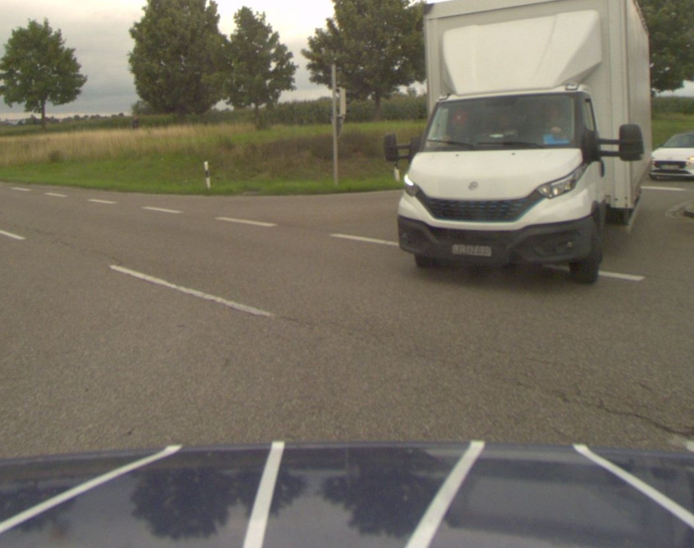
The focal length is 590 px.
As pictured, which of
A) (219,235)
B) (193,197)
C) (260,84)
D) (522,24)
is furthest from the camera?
(260,84)

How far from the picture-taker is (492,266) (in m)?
6.51

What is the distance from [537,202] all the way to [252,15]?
22884mm

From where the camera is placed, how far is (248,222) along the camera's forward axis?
1181 cm

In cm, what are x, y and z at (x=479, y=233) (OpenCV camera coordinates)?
(136, -46, 654)

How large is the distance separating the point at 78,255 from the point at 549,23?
24.4ft

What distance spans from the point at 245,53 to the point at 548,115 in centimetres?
2111

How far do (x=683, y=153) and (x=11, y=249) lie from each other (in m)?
18.8

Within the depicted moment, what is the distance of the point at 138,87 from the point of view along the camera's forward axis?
45.5 meters

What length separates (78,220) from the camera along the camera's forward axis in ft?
39.1

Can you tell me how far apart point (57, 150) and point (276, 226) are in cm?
2339

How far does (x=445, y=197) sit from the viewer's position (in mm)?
6756

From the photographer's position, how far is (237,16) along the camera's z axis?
25.4 meters

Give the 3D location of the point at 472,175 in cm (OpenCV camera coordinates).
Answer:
(137, -113, 681)

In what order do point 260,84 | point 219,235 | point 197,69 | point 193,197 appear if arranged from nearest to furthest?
point 219,235
point 193,197
point 260,84
point 197,69

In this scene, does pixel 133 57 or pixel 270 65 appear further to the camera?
pixel 133 57

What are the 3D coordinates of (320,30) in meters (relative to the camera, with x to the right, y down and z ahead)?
(-1.63, -14.25, 32.92)

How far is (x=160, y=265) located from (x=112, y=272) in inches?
26.9

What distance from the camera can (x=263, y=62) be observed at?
26.1m

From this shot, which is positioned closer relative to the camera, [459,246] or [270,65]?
[459,246]

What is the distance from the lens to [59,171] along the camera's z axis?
25782mm

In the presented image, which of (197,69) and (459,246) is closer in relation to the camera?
(459,246)

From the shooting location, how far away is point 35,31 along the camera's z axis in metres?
38.7
